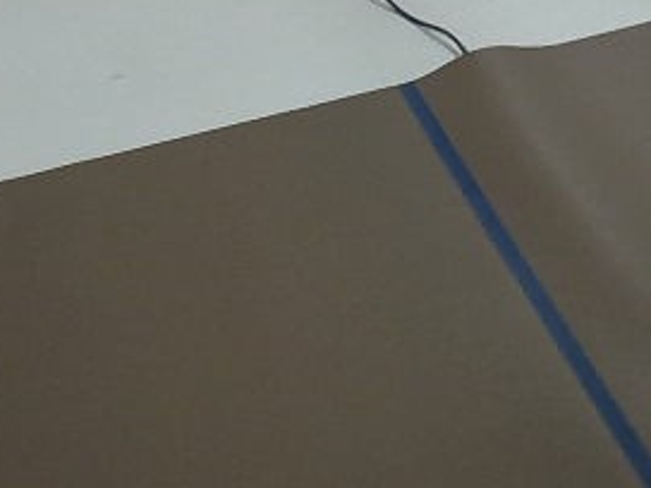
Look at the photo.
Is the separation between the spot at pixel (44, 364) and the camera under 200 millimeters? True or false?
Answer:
false
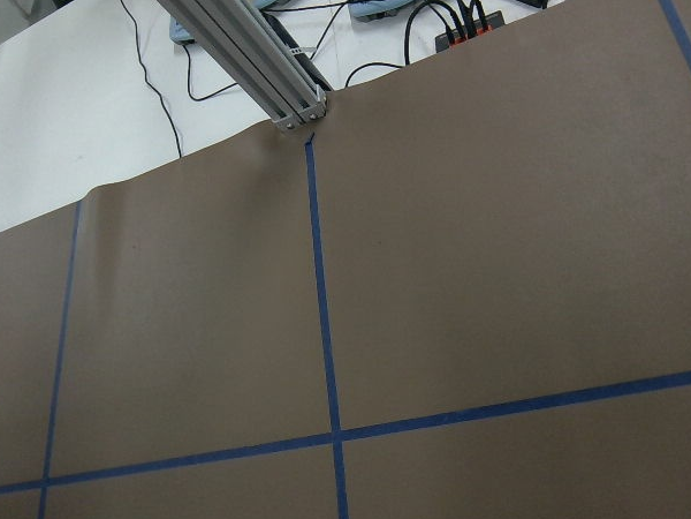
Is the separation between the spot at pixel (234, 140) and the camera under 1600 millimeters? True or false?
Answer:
true
